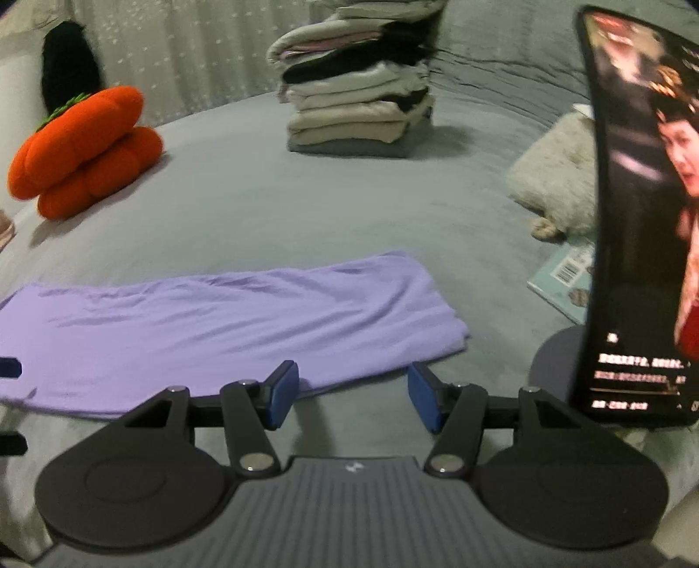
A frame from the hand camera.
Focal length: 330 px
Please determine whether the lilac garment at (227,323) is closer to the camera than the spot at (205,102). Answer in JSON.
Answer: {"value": true}
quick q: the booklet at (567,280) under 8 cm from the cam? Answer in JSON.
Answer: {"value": false}
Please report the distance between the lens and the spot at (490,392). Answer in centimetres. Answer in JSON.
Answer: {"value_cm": 15.7}
